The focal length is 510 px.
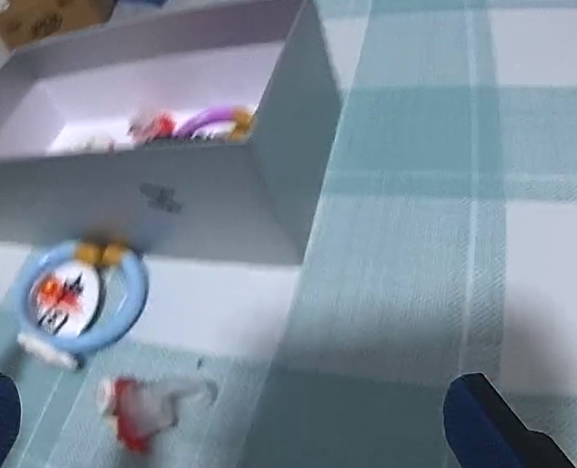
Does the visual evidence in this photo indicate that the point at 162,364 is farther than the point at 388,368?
Yes

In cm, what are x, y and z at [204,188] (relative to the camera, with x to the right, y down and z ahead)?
(-2.7, -1.4, 16.1)

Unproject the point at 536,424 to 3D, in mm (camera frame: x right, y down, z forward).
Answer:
(73, 54, 129)

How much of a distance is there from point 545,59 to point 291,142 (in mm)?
146

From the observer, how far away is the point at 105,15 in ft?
3.563

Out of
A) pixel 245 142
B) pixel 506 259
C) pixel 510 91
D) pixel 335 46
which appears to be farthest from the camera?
pixel 335 46

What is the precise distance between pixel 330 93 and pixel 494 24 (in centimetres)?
11.4

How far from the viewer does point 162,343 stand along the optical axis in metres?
0.180

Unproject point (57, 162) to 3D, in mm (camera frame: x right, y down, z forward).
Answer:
(-81, -25, 165)

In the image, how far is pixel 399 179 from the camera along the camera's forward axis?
0.654 ft

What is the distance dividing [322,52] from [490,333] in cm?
12.9

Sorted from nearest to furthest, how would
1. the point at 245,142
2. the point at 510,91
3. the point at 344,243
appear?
the point at 245,142 → the point at 344,243 → the point at 510,91

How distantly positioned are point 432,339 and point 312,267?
0.052m

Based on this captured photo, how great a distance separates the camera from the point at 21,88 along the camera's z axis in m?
0.256

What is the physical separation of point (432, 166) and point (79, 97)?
0.645ft

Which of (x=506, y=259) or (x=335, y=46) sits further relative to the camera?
(x=335, y=46)

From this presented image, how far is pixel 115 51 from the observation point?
23.6cm

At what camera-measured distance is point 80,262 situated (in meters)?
0.203

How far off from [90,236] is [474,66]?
0.643ft

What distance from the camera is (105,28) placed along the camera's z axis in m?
0.226

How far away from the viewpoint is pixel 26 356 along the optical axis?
19.0 centimetres

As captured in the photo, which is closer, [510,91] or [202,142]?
[202,142]

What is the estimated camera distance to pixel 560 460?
7.1cm
